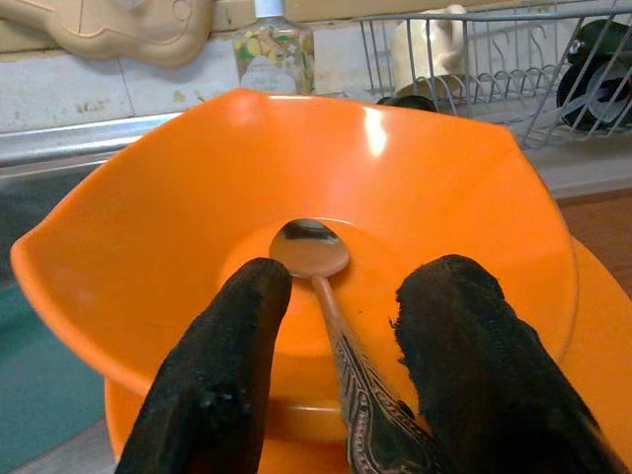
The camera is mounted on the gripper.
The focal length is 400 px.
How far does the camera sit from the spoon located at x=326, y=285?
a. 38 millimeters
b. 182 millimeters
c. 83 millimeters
b

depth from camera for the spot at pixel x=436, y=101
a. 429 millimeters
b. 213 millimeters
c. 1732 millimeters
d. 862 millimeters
a

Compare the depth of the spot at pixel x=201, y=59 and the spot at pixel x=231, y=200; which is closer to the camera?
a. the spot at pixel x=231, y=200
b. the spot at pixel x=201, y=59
a

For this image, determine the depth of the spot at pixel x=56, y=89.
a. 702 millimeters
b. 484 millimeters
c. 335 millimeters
b

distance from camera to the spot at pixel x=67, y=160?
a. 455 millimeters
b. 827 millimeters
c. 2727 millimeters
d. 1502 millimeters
a

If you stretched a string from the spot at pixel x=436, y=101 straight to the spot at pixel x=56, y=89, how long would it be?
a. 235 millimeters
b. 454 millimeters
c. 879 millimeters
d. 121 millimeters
b

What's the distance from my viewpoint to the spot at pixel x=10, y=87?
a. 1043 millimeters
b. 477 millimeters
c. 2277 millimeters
b

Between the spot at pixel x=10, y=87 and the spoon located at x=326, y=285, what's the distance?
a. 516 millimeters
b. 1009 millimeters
a

